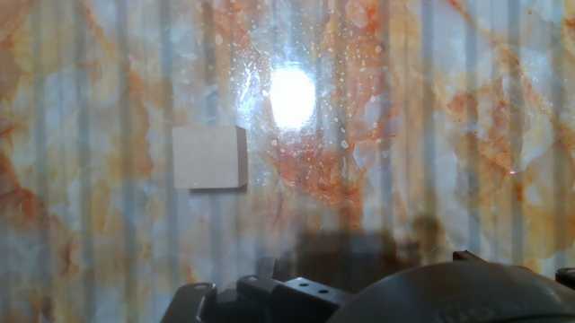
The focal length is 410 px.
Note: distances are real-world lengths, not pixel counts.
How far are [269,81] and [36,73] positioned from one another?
9.69 inches

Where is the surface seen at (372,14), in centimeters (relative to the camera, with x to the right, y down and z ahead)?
(8.2, -15.5, 42.5)

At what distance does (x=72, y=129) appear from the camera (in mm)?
430

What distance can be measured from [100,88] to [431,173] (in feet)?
1.181

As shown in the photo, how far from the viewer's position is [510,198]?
1.403 ft

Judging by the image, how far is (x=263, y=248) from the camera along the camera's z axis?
43.1 cm

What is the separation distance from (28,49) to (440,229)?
0.474 metres

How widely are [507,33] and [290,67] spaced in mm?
228

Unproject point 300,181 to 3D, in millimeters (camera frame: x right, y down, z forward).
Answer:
(8, 20, 429)

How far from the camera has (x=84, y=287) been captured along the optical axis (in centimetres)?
43.2

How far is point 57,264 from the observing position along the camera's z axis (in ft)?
1.418

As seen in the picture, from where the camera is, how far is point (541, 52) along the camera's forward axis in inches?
16.69

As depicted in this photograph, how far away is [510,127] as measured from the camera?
42.6 cm

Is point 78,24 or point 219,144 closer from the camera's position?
point 219,144

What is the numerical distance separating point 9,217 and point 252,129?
274 millimetres

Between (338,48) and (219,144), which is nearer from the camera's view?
(219,144)

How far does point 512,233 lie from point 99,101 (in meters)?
0.456

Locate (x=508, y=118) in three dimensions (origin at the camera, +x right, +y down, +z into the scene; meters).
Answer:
(0.225, -0.046, 0.426)

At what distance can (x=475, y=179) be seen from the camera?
1.403 ft

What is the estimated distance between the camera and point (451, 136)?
1.401 feet
